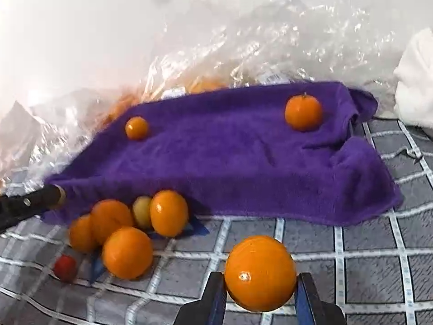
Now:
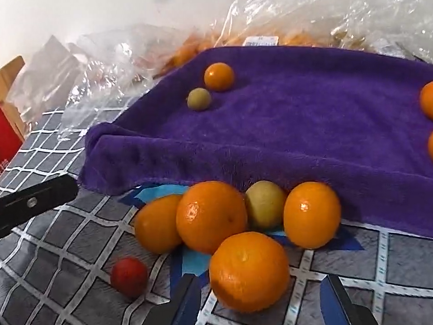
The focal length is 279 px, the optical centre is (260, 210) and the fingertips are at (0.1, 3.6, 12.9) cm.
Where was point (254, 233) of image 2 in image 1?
[127, 229]
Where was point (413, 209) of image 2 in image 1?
[247, 197]
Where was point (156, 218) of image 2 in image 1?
[79, 229]
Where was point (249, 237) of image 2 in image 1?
[124, 229]
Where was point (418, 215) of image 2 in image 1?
[252, 202]
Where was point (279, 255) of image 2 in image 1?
[143, 241]
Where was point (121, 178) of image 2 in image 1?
[65, 211]
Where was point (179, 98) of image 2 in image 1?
[107, 149]
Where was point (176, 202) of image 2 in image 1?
[90, 218]
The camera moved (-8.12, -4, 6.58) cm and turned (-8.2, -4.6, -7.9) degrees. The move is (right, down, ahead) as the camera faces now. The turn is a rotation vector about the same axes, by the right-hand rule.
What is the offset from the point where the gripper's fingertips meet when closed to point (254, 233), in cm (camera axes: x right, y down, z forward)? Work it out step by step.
Match in image 1: (127, 229)
Lens distortion: too large to triangulate
Estimated depth ≈ 13.6 cm
Right of the camera = (x - centre x) · depth / focal length = (254 - 260) · 13.6 / 279 = -0.3 cm
Down from the camera = (y - centre y) · depth / focal length = (233 - 210) · 13.6 / 279 = 1.1 cm
From the fingertips = (right, down, depth) - fingertips = (-0.3, 1.1, 13.6) - (0.1, 3.6, 12.9) = (-0.4, -2.5, 0.7) cm
Between the fingers? no
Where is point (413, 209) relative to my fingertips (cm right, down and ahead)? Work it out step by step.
Match in image 1: (247, 197)
Lens distortion: too large to triangulate
Estimated depth ≈ 14.2 cm
Right of the camera ≈ 8.7 cm
Down from the camera ≈ 0.0 cm
From the fingertips = (right, down, depth) - fingertips = (8.7, 0.0, 14.2) - (0.1, 3.6, 12.9) = (8.6, -3.6, 1.3) cm
Between the fingers? no
